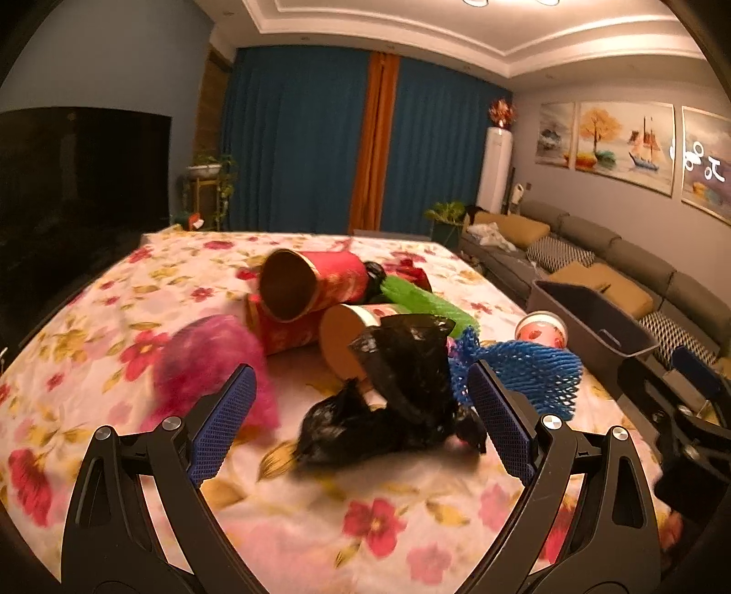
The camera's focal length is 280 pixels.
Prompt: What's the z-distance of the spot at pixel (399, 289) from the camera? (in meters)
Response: about 0.31 m

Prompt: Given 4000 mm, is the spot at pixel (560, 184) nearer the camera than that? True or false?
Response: true

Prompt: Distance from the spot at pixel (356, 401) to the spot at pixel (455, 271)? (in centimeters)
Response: about 44 cm

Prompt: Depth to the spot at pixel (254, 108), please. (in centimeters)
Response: about 255 cm

